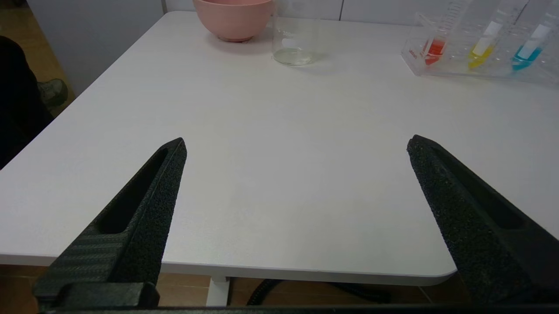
The surface at 447,25 lies at a distance from the surface at 53,18 of about 84.0 centimetres.
The surface at 364,146 lies at a distance from the surface at 40,172 of about 34.4 centimetres.
The surface at 66,238 lies at a distance from the surface at 357,111 of about 34.3 centimetres.
The camera sees the surface at 364,146 at a depth of 32.9 centimetres.
The range from the camera to the surface at 53,18 is 66.6 centimetres.
Judging by eye, the surface at 66,238 is 23.0 centimetres from the camera.
Between the surface at 40,172 and the surface at 447,25, the one that lies farther from the camera is the surface at 447,25.
The estimated depth of the surface at 357,111 from the camera is 37.8 centimetres.
